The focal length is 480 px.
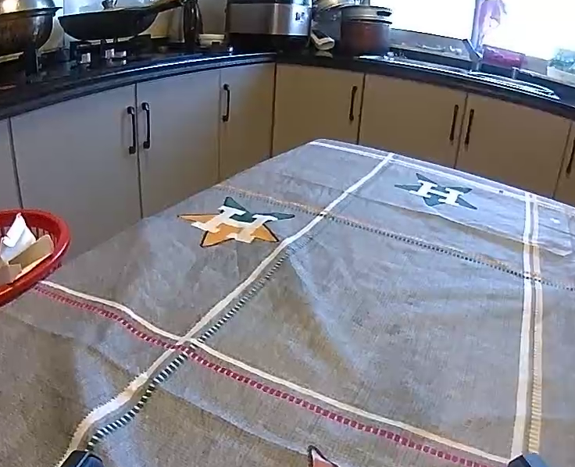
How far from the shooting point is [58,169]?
1.009 m

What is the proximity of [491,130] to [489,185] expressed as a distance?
1.016 m

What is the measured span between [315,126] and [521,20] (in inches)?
42.56

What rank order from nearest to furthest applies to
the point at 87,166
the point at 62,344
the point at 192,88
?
1. the point at 62,344
2. the point at 87,166
3. the point at 192,88

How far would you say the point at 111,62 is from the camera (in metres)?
1.230

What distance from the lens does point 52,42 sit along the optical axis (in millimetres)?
1407

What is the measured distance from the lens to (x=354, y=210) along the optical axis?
49.5 cm

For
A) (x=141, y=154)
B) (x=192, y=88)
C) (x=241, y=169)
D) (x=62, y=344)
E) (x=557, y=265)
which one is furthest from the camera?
(x=241, y=169)

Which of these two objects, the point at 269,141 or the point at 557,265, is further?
the point at 269,141

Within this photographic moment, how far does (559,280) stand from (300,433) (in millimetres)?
312

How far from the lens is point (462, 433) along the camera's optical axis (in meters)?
0.229

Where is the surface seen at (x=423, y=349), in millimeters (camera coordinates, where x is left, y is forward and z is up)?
(-89, 295, -74)

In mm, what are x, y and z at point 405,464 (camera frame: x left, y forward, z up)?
(-58, 210, -112)

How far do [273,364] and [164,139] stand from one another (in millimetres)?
1175

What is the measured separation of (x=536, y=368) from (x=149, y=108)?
3.879 ft

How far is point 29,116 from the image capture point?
0.894 meters

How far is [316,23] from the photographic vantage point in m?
2.076

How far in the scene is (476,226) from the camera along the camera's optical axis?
494 mm

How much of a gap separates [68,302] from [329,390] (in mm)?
191

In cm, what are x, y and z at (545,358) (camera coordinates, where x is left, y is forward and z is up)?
(-18.2, 29.4, -8.3)

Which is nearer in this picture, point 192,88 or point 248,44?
point 192,88

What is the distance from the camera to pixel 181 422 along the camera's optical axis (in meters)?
0.225

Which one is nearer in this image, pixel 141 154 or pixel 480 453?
pixel 480 453
